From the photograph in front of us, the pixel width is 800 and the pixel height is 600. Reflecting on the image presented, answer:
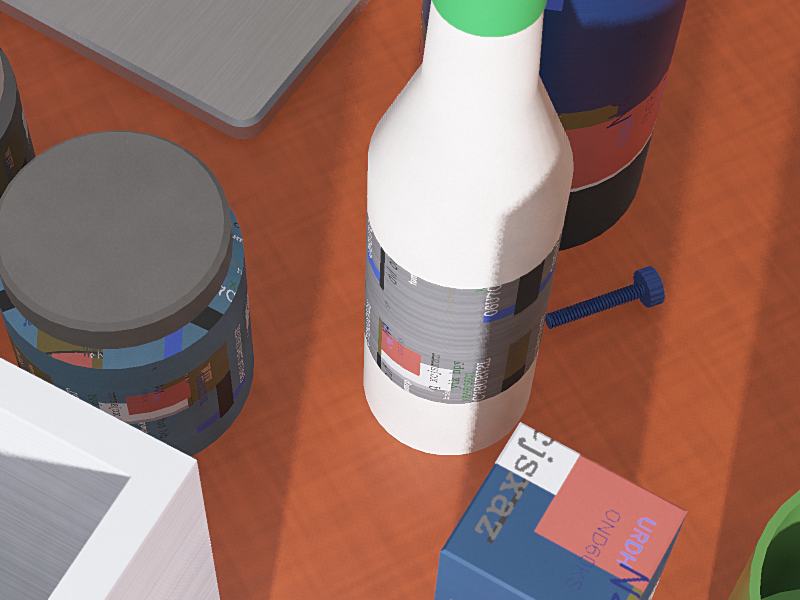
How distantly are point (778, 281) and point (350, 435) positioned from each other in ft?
0.560

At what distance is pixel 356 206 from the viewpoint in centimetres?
67.9

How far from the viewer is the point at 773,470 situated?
62.9 cm

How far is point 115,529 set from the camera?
0.375 m

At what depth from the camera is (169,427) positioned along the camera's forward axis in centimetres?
59.4

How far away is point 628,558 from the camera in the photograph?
41.4 cm

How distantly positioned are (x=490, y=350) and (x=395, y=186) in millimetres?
80

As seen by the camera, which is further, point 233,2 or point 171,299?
point 233,2

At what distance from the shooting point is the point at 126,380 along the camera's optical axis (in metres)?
0.559

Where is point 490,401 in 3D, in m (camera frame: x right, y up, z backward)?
(0.030, -0.034, -0.598)

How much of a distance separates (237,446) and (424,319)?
0.111 meters

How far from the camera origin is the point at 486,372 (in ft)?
1.894

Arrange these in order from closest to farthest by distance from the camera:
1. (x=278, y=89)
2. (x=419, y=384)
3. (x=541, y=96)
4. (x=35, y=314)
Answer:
(x=541, y=96)
(x=35, y=314)
(x=419, y=384)
(x=278, y=89)

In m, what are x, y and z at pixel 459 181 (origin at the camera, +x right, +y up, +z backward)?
(0.016, 0.033, -0.494)

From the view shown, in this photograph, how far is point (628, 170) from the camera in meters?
0.647

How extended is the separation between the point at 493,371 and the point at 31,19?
25.6cm
